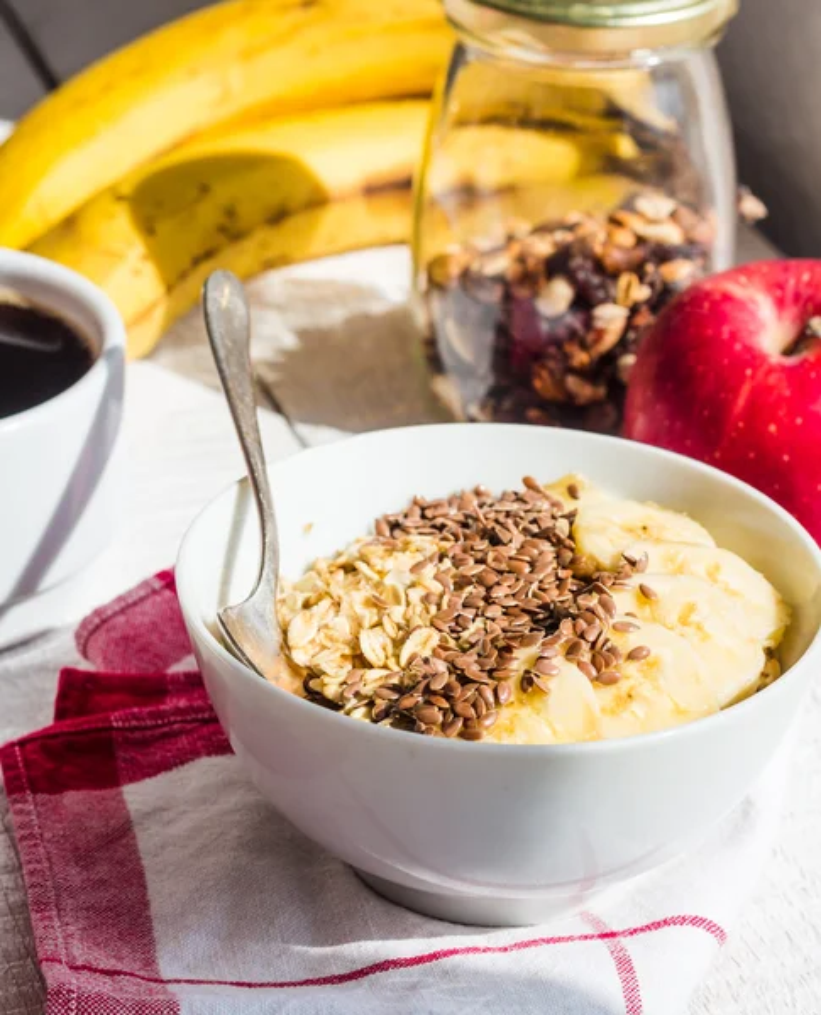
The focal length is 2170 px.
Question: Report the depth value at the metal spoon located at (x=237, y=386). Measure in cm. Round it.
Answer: 53 cm.

